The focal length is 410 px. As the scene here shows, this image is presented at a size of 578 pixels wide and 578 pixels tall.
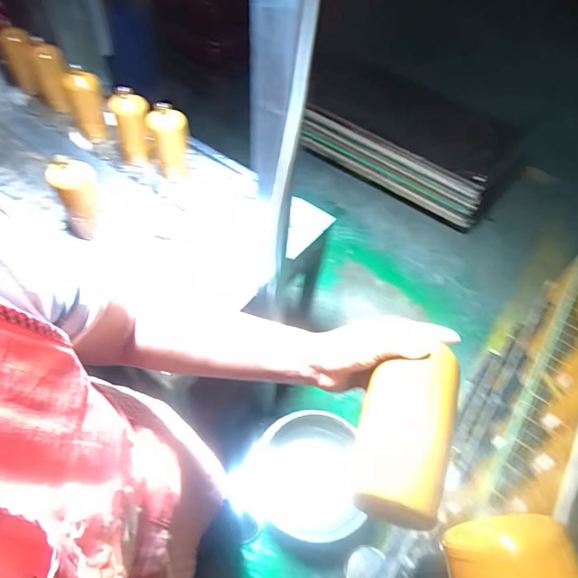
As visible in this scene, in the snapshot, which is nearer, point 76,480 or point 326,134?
point 76,480

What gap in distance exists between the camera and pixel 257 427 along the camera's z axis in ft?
4.733

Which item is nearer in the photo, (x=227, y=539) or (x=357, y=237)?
(x=227, y=539)

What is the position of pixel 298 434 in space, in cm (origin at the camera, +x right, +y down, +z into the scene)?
(3.2, 47.9, 135.1)

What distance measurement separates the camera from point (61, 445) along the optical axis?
0.824ft

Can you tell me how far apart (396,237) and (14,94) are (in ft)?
5.189

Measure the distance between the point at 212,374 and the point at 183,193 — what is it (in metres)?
0.730

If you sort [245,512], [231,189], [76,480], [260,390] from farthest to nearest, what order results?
[260,390] → [245,512] → [231,189] → [76,480]

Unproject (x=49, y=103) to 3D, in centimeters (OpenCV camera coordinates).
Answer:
(-69.3, -53.6, 120.9)

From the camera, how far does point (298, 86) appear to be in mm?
466

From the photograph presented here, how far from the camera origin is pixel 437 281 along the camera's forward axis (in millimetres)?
1875

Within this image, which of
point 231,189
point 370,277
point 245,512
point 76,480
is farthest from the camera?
point 370,277

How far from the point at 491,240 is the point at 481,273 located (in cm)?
26.6

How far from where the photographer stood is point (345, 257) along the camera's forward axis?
1.893 meters

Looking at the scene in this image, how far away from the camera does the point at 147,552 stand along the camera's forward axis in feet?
1.331

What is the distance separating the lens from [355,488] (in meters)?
1.252

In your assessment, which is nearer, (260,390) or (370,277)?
(260,390)

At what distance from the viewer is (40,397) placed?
0.240 metres

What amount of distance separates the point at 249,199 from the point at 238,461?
2.868ft

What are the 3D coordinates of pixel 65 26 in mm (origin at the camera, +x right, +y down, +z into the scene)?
(-724, -851, 1354)

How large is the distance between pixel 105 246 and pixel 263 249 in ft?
1.262

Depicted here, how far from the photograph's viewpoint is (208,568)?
47.08 inches

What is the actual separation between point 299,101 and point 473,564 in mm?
473
